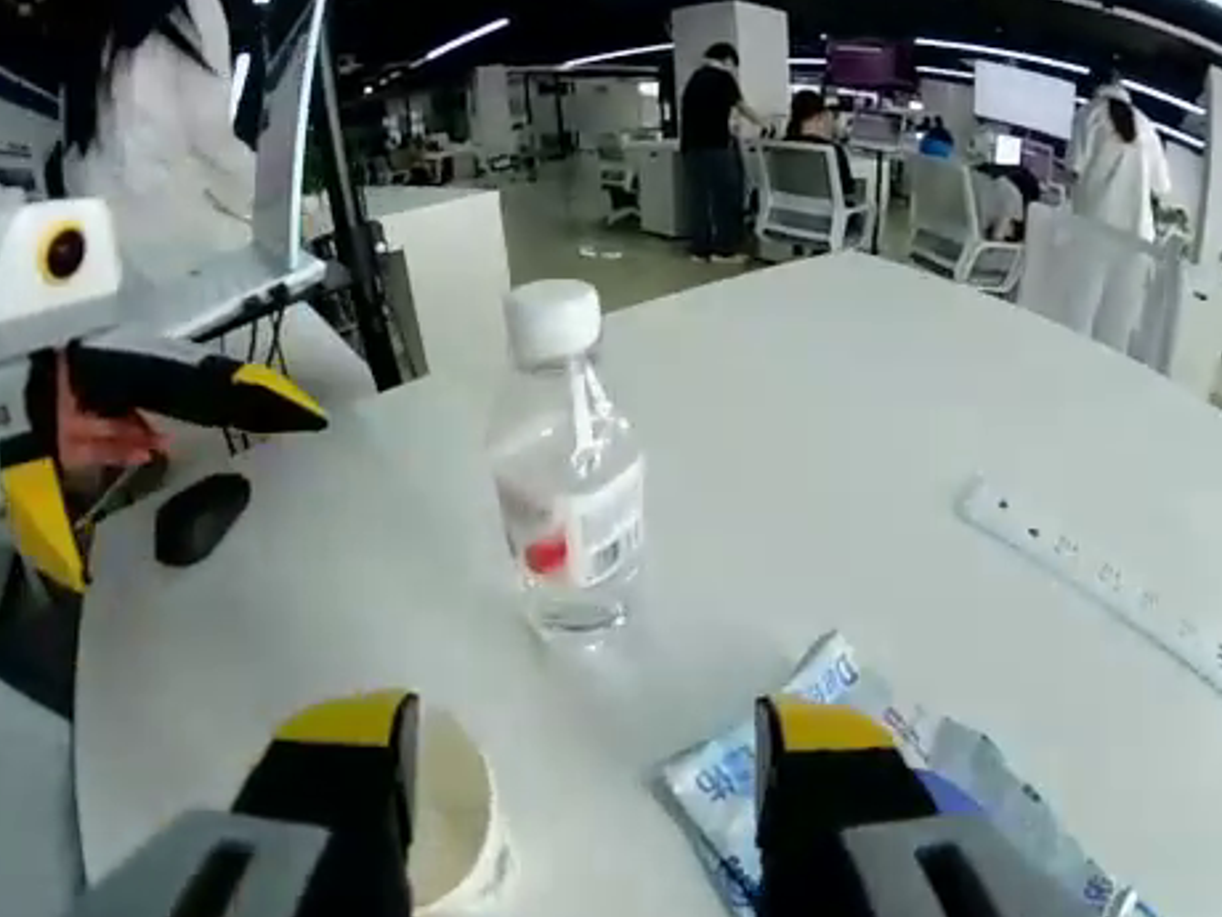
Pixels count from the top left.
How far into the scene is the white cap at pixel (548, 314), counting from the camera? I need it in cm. About 17.5 centimetres.
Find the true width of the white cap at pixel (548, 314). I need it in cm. About 3.1 centimetres.
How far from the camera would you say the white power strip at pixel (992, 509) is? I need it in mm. About 316 millimetres.
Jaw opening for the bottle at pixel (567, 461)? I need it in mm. About 55 millimetres.
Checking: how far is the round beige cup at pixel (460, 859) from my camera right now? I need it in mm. About 116 millimetres.
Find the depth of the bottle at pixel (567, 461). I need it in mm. About 197 millimetres.
